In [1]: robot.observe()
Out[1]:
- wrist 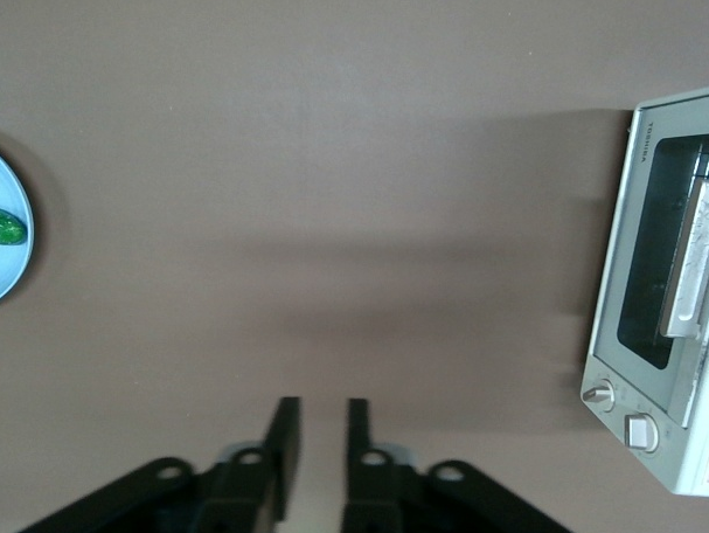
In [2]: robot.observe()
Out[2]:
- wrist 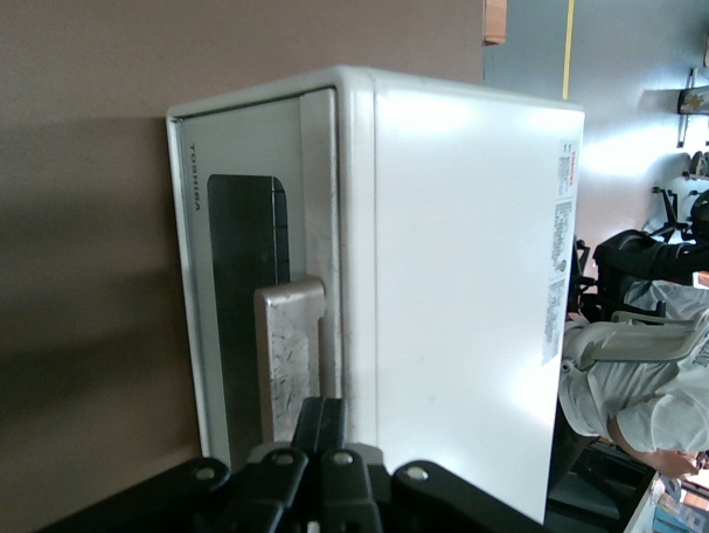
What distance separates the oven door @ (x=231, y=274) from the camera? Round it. 10 in.
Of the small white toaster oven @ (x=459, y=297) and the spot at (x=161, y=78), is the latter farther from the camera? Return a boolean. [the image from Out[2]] True
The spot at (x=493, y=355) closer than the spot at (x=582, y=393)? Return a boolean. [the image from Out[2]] True
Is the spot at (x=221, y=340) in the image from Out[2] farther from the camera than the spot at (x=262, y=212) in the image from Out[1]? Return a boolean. False
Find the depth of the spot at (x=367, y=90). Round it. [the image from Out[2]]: 7 in.
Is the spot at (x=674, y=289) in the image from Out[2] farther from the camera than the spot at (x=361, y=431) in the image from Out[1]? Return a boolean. True
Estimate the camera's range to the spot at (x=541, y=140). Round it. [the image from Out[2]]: 10 in.
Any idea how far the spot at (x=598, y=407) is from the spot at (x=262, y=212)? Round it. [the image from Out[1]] 18 in.
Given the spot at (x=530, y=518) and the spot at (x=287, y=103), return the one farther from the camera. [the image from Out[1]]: The spot at (x=287, y=103).
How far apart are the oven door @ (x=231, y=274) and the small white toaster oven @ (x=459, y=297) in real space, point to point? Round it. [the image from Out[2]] 5 in.
